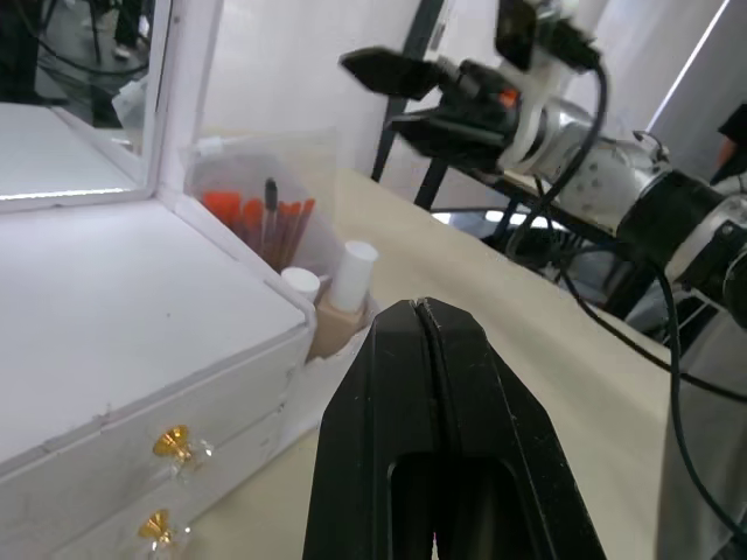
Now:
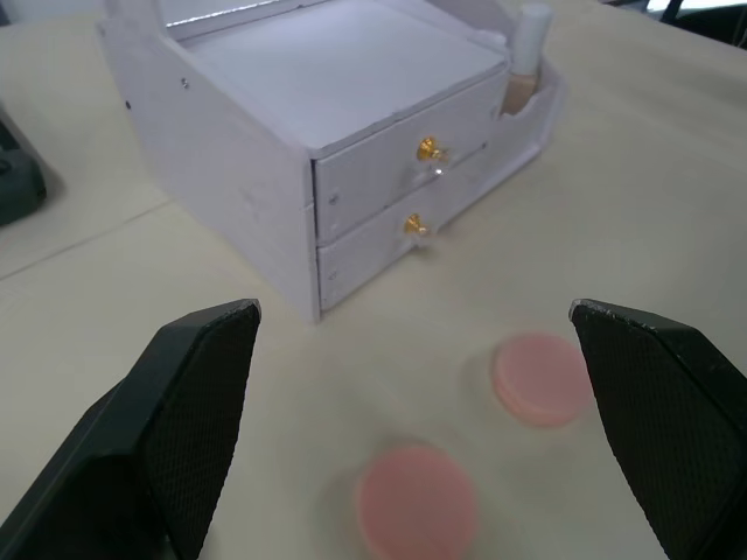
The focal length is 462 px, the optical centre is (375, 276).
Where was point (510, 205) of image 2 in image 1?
hidden
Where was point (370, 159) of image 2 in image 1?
[47, 483]
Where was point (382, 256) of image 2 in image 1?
out of view
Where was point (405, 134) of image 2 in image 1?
[129, 434]
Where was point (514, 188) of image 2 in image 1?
hidden
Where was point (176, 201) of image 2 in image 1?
out of view
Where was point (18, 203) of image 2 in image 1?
out of view
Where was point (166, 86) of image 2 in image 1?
out of view
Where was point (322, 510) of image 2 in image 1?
out of view
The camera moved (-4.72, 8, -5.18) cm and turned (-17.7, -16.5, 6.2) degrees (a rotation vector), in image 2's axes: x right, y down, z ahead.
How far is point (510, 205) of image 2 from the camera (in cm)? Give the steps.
Match in image 1: hidden, so can't triangulate
Depth by eye ~ 37.1 cm
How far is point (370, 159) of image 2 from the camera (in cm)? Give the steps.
Match in image 1: (47, 483)
Lens distortion: small
Corrected for the turn = (47, 483) rotated by (17.7, 16.5, -6.2) degrees = (246, 333)
Disparity in y = 333 - 159 = 174 px
Pixels from centre = 333 - 276 = 57 px
Depth = (focal length * move down - pixels from centre * move ahead) / disparity = (462 * 8 - 57 * (-5.18)) / 174 = (3696 - (-295.26)) / 174 = 3991.26 / 174 = 22.9 cm
